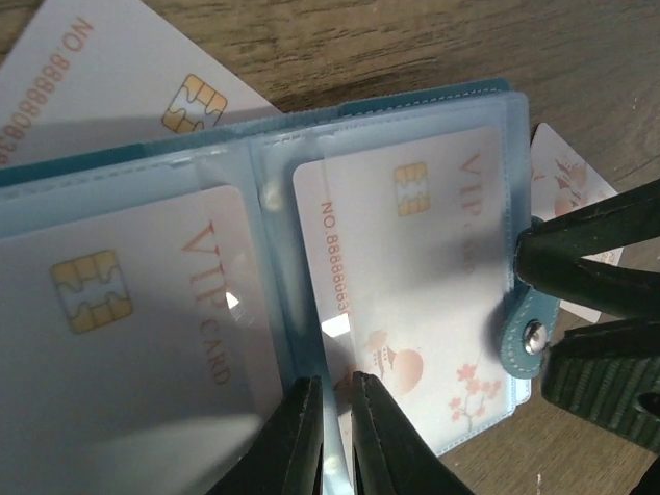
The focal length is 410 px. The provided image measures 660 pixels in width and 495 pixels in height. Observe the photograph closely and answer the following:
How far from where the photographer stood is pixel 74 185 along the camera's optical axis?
0.06 metres

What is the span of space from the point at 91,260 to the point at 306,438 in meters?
0.04

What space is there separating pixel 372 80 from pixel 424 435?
94 millimetres

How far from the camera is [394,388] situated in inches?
4.01

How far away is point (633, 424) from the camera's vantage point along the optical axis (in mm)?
73

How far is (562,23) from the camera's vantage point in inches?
5.22

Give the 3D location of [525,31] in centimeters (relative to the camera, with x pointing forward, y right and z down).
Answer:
(12.4, 6.0, -6.7)

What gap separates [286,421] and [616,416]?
6.1 centimetres

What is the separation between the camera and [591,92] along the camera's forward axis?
0.485ft

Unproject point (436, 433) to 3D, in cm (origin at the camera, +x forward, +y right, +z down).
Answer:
(11.2, 3.0, 5.2)

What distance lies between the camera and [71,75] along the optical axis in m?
0.07

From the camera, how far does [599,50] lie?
0.479ft

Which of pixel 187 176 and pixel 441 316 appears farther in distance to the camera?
pixel 441 316

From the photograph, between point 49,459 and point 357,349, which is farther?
point 357,349

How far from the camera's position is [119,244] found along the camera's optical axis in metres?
0.06

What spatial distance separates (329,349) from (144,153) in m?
0.05

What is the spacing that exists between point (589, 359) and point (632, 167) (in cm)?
14.4

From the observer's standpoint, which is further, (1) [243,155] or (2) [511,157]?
(2) [511,157]

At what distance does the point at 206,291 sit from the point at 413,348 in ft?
0.18

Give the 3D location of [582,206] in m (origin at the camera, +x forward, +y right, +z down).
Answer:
(0.156, 0.098, -0.016)

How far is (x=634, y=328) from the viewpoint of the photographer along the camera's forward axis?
6.9cm
